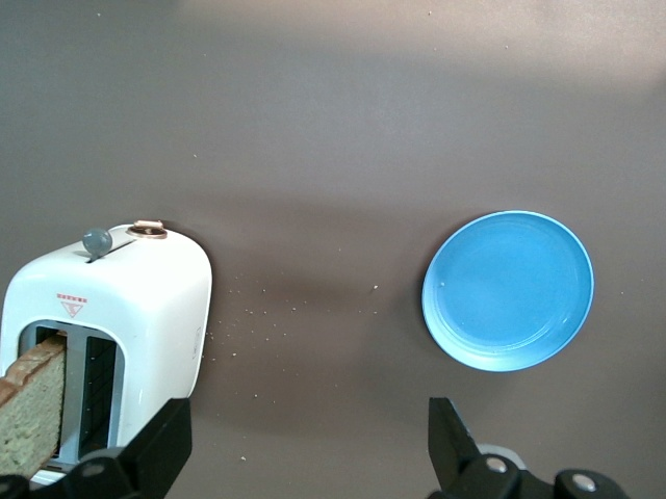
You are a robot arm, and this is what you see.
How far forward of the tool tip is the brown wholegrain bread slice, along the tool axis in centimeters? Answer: 14.1
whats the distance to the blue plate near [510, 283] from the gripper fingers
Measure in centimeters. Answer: 38.8
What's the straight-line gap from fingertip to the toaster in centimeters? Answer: 22.6
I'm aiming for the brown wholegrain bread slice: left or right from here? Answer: left
